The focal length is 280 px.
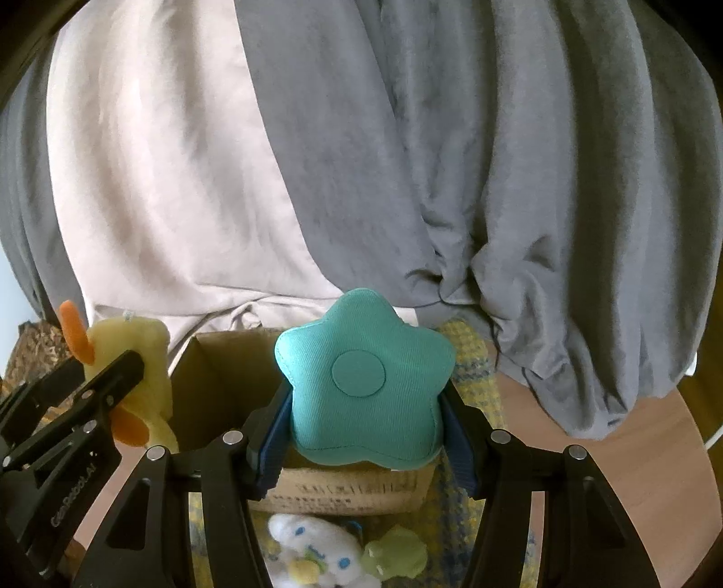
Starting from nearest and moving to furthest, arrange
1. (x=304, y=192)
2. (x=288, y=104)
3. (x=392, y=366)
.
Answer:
(x=392, y=366) → (x=288, y=104) → (x=304, y=192)

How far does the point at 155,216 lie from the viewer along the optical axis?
0.311 m

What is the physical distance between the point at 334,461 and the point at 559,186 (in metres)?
0.397

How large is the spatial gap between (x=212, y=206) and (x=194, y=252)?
84 millimetres

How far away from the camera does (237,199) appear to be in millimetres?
324

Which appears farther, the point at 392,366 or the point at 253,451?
the point at 392,366

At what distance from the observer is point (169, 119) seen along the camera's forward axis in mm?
207

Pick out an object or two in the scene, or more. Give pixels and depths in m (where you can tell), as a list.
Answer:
- round wooden table (633, 452)
- duck (156, 381): 0.129 m
- teal star-shaped cushion (364, 382): 0.100 m
- white plush dog (312, 550)
- small green frog toy (398, 554)

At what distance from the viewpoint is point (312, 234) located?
400 mm

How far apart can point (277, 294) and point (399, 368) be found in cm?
36.8

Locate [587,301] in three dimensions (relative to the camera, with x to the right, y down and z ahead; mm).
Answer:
(318, -13, 304)

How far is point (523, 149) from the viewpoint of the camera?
0.644ft

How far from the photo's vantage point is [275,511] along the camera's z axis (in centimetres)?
22.5

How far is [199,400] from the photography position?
25.8 cm

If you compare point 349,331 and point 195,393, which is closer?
point 349,331

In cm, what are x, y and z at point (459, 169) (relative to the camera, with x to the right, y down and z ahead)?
(11.9, -17.8, 30.6)

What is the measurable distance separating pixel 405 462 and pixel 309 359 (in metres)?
0.053

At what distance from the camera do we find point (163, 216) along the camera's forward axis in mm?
308
